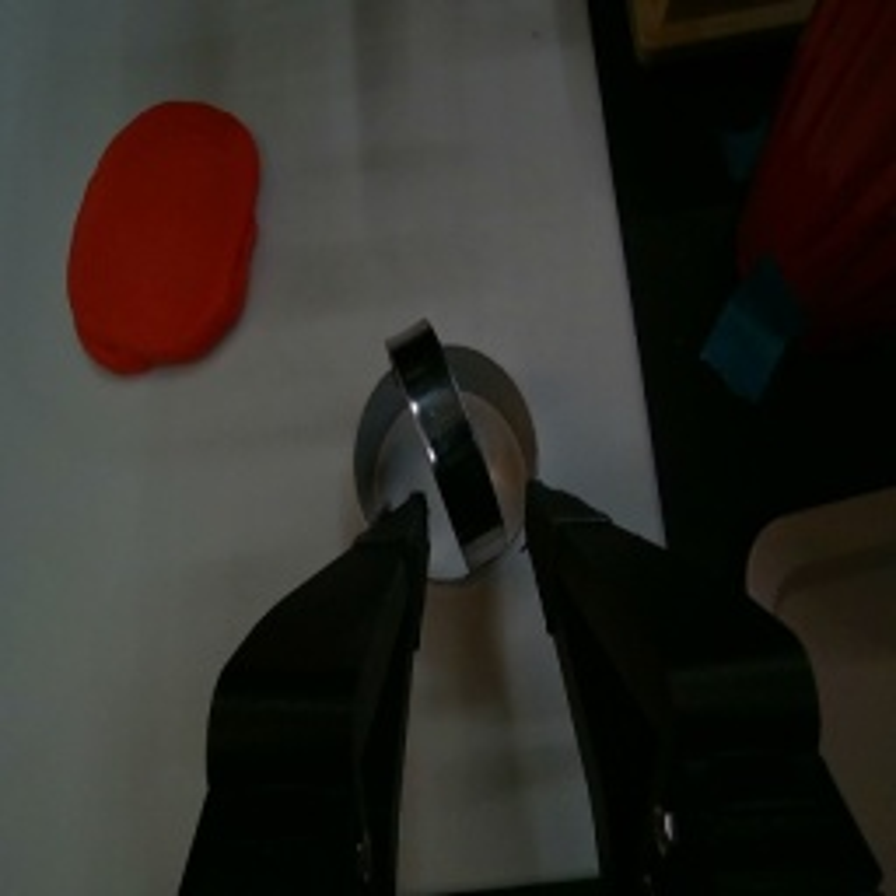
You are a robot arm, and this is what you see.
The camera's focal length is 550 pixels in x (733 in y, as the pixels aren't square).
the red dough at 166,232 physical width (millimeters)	70
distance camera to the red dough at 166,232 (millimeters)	210
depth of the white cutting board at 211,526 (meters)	0.20
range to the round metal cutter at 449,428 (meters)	0.13
